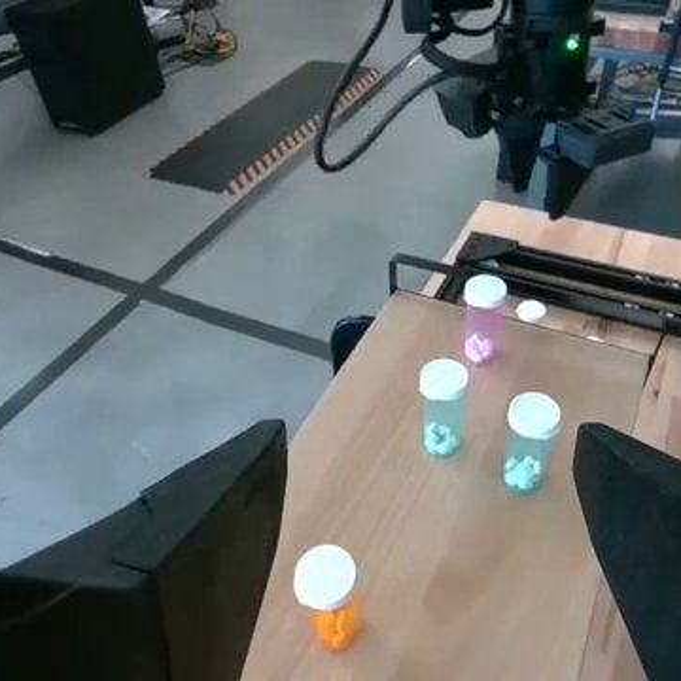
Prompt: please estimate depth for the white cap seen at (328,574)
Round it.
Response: About 10 inches

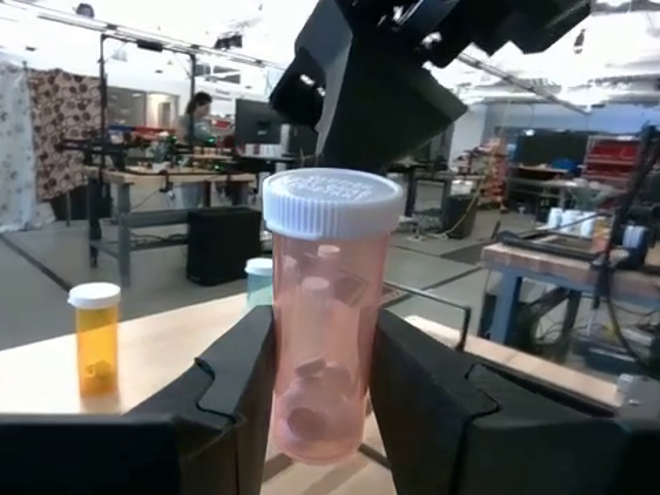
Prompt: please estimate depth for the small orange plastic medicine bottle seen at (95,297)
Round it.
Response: About 10 inches

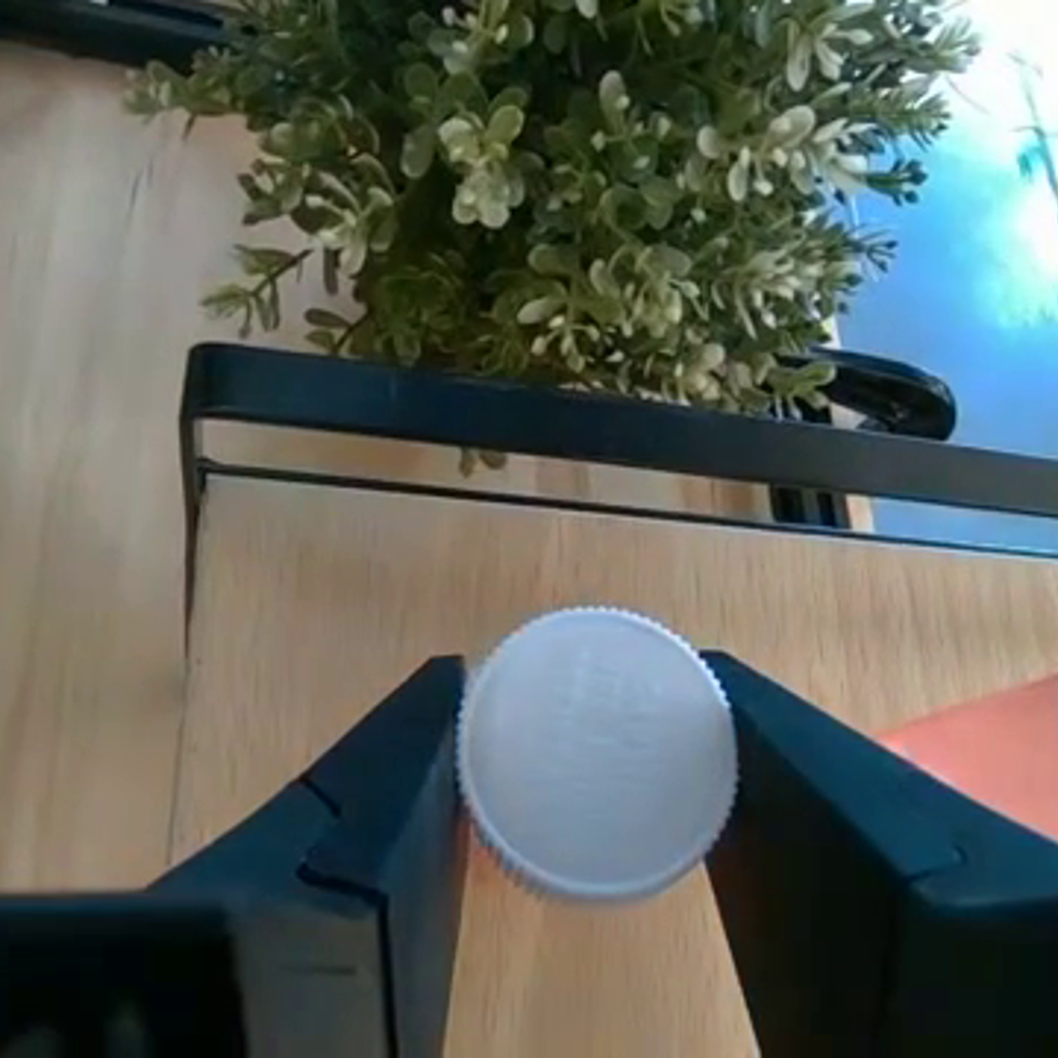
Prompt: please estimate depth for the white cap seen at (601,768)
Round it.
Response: About 3 inches

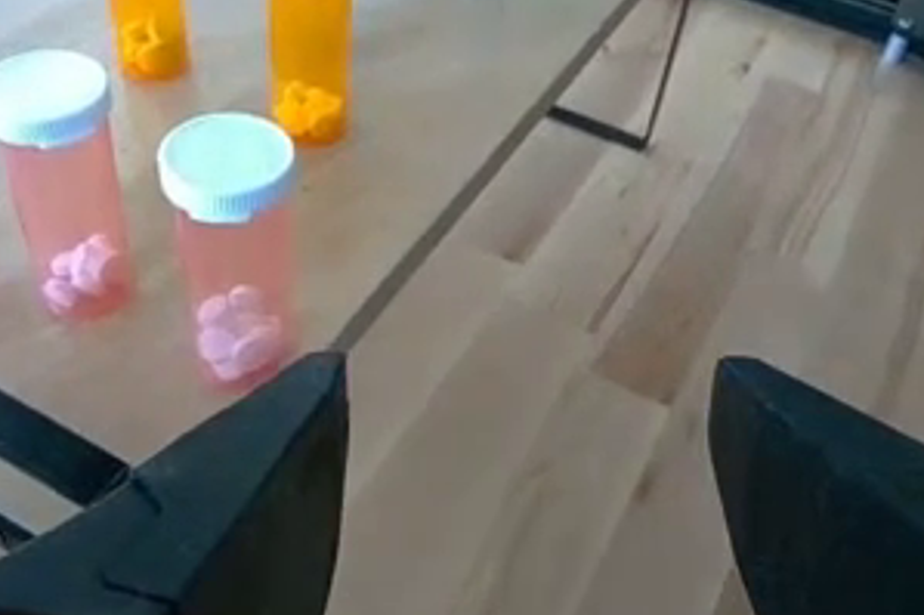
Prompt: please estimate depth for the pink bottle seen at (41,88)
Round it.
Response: About 8 inches

